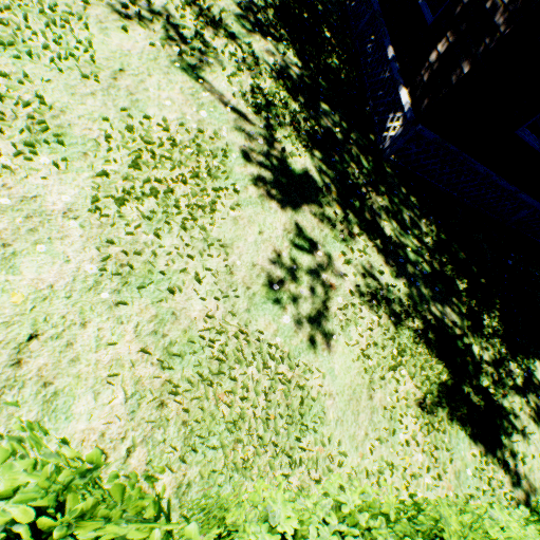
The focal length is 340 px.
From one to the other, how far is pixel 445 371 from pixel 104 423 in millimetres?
5125

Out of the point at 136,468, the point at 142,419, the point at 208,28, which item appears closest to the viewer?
the point at 136,468

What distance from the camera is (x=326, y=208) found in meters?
6.01

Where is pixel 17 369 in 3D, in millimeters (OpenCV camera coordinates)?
(-2105, 838, 2861)

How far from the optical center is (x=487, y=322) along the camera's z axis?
273 inches

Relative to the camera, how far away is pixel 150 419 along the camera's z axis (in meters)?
3.14

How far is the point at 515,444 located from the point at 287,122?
7.18 meters

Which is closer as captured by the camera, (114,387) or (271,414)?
(114,387)

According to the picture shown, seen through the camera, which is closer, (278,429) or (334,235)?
(278,429)

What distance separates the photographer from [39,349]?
300 cm

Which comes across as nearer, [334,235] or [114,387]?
[114,387]

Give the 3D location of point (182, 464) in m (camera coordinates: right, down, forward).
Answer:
(-0.82, 1.82, 3.08)

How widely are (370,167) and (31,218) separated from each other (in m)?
6.33

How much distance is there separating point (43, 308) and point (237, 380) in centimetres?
199

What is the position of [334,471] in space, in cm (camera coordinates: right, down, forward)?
(75, 235, 376)

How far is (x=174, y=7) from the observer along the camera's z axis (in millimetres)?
6520

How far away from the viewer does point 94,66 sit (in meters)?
4.89

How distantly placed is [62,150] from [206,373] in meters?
3.01

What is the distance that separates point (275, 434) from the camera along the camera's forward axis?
3.62m

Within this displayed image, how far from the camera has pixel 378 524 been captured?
76.8 inches

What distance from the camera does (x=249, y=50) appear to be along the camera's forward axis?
7.19 m

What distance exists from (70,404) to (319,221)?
4308 millimetres

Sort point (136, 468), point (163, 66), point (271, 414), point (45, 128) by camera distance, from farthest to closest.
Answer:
point (163, 66) > point (45, 128) > point (271, 414) > point (136, 468)
